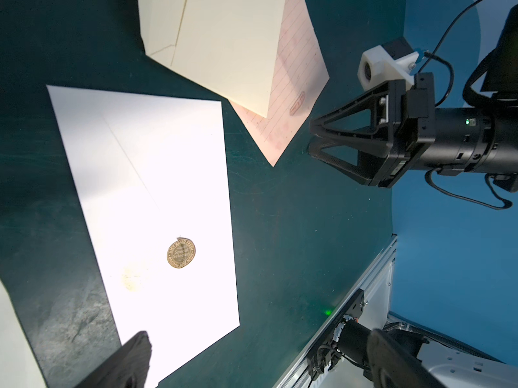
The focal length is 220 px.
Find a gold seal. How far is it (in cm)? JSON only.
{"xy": [182, 251], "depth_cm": 18.5}
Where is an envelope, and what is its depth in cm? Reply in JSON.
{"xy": [214, 41], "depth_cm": 16.8}
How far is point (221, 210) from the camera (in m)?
0.204
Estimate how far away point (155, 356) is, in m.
0.188
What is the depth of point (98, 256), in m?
0.144
